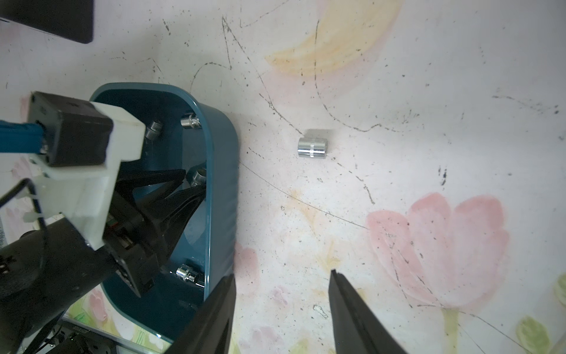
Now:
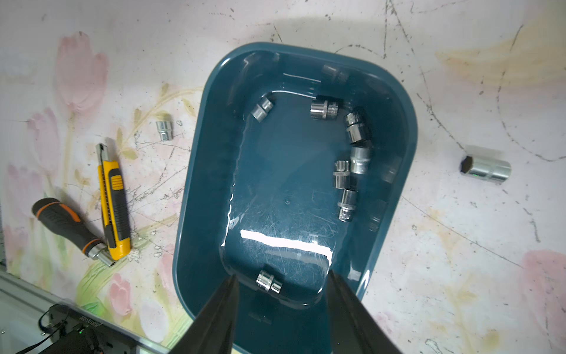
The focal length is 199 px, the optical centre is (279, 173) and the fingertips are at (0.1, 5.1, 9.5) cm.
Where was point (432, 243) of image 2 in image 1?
[298, 219]
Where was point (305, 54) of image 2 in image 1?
[131, 87]
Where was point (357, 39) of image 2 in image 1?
[209, 57]
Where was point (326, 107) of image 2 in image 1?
[190, 119]
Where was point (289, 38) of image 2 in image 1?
[164, 67]
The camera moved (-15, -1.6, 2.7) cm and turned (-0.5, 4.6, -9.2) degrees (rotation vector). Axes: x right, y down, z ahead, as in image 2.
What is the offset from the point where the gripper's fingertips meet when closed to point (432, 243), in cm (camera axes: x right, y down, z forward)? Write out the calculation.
Same point in image 1: (298, 219)
Lens distortion: small
With the camera's turn undone = (298, 219) rotated by (0.5, -4.6, 9.2) degrees = (275, 218)
Parallax in x = 275 - 432 = -157 px
Pixels from centre = 275 - 279 = -4 px
Depth = (focal length · move right - pixels from centre · move ahead) / parallax = (199 · (-15) - (-4) · 2.7) / (-157) = (-2985 - (-10.8)) / (-157) = -2974.2 / (-157) = 18.9 cm
Right of the camera ≈ 14.5 cm
Down from the camera ≈ 6.2 cm
Offset = (right, down, depth) - fingertips = (14.5, 6.2, 18.9) - (0.1, 5.1, 9.5) = (14.4, 1.1, 9.4) cm
Is that point where the fingertips would close? no
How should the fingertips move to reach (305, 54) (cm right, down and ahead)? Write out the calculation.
Same point in image 1: (131, 87)
Lens distortion: small
With the camera's turn undone = (131, 87) rotated by (0.5, -4.6, 9.2) degrees = (121, 54)
Parallax in x = 121 - 305 = -184 px
Pixels from centre = 121 - 279 = -158 px
Depth = (focal length · move right - pixels from centre · move ahead) / parallax = (199 · (-15) - (-158) · 2.7) / (-184) = (-2985 - (-426.6)) / (-184) = -2558.4 / (-184) = 13.9 cm
Right of the camera ≈ 1.8 cm
Down from the camera ≈ -7.8 cm
Offset = (right, down, depth) - fingertips = (1.8, -7.8, 13.9) - (0.1, 5.1, 9.5) = (1.7, -12.9, 4.4) cm
Is that point where the fingertips would close? no
